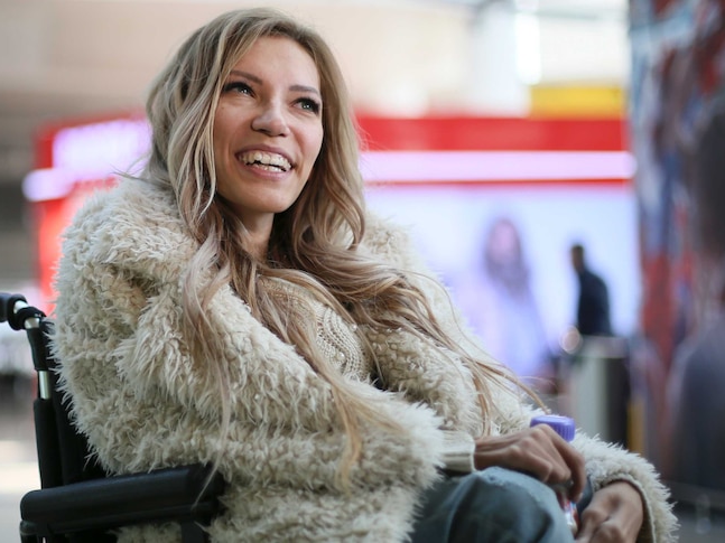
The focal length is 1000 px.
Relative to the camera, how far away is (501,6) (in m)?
13.2

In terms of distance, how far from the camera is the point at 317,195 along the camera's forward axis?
2024mm

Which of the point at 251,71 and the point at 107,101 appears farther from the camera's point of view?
the point at 107,101

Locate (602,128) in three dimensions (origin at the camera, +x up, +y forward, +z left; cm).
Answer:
(144, 1008, -240)

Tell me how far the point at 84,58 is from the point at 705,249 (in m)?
11.0

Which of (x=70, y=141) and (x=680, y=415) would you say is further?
(x=70, y=141)

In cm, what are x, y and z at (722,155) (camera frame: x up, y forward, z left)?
(55, 476, -169)

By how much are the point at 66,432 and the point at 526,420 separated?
0.81 meters

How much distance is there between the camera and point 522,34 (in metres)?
14.4

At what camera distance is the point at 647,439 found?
5521 mm

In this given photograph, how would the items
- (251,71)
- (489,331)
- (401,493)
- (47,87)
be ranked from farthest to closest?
(47,87) → (489,331) → (251,71) → (401,493)

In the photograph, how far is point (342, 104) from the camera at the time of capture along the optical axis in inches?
76.9

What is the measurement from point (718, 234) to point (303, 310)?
11.7 feet

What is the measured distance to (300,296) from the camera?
69.0 inches

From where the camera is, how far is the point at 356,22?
14.4 metres

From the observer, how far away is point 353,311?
186cm

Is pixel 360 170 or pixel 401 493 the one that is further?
pixel 360 170

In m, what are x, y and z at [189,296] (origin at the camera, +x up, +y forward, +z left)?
(-0.04, 1.46, 0.25)

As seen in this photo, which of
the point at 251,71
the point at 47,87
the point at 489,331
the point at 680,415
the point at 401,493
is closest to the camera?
the point at 401,493

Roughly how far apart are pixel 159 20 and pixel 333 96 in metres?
12.3

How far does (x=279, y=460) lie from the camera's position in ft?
4.55

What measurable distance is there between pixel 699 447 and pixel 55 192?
279 inches

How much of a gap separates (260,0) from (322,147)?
8932mm
